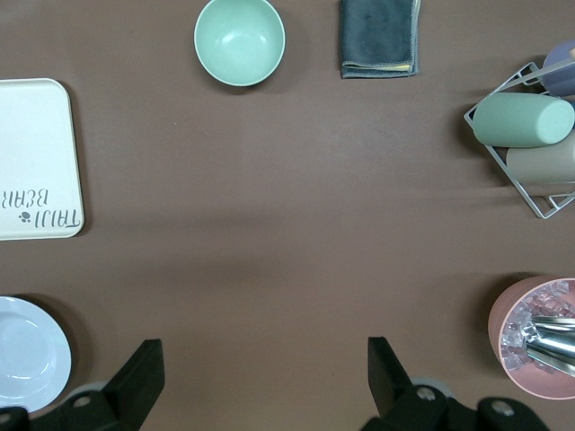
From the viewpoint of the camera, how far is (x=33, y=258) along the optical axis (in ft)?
2.023

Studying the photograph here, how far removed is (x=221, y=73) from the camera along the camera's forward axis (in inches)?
21.55

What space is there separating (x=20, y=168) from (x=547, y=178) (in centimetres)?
83.4

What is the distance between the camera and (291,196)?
59.4cm

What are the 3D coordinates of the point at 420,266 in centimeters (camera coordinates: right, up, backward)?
(22.7, -8.6, -60.5)

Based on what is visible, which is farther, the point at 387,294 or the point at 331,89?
the point at 387,294

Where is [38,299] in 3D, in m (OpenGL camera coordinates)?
(-0.458, -0.150, -0.626)

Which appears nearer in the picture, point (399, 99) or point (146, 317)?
point (399, 99)

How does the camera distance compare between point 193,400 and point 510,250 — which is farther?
point 193,400

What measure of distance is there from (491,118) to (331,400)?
542 millimetres

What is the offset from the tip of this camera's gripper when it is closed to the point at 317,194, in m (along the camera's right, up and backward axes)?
(0.058, 0.098, -0.429)

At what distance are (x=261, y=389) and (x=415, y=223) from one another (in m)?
0.410

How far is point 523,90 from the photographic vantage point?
1.827 feet

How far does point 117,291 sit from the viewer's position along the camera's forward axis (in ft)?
2.039

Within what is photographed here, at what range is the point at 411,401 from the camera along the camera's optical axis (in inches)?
4.02

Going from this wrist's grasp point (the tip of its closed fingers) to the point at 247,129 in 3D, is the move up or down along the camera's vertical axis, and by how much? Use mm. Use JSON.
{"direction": "up", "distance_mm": 206}

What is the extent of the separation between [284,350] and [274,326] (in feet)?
0.162

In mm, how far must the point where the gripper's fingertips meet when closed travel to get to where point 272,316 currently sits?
473

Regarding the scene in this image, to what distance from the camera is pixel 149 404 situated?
0.135 m

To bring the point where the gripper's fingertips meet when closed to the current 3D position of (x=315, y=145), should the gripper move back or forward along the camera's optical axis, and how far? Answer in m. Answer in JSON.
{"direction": "forward", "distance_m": 0.419}

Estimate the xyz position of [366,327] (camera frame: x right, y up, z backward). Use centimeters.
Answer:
(13.6, -19.7, -62.1)

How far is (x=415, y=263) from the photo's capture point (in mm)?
605

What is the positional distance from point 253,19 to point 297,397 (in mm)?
656

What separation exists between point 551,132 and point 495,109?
0.274ft

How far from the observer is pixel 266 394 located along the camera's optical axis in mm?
640
